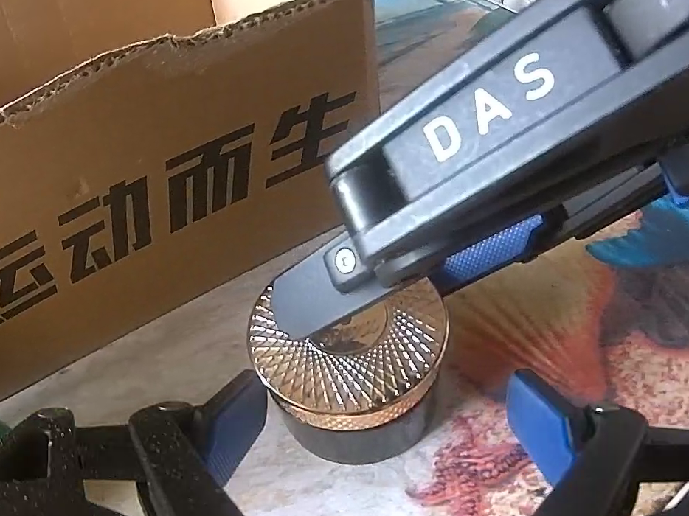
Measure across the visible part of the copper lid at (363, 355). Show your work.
Actual span ≈ 5.2 cm
Opposite edges: (251, 360), (443, 352)
Span in pixels = √((443 - 251)² + (360 - 352)²) = 192 px
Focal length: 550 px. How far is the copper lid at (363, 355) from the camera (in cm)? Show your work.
Depth = focal length × actual span / span in pixels = 550 × 5.2 / 192 = 14.9 cm
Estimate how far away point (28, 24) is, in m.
0.281
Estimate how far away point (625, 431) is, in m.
0.088
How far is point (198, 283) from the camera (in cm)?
22.2
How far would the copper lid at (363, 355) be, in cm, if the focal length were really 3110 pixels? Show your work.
Depth = focal length × actual span / span in pixels = 3110 × 5.2 / 192 = 84.2 cm
